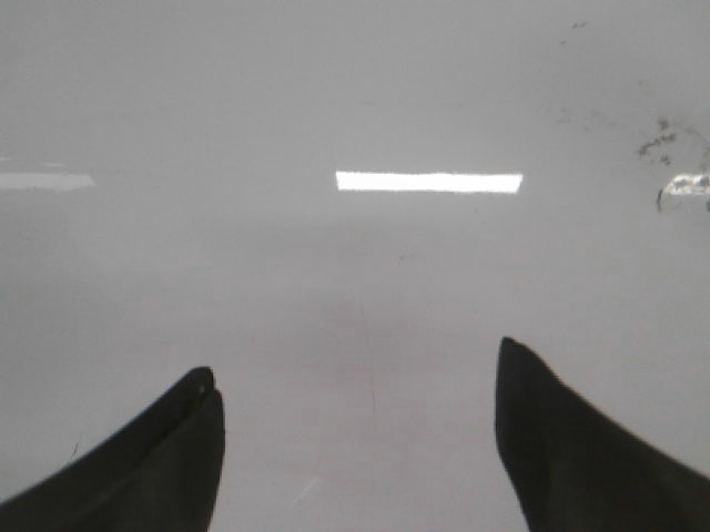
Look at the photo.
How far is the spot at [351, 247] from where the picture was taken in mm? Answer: 352 mm
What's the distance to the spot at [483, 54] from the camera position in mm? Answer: 337 mm
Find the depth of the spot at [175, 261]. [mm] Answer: 359 mm
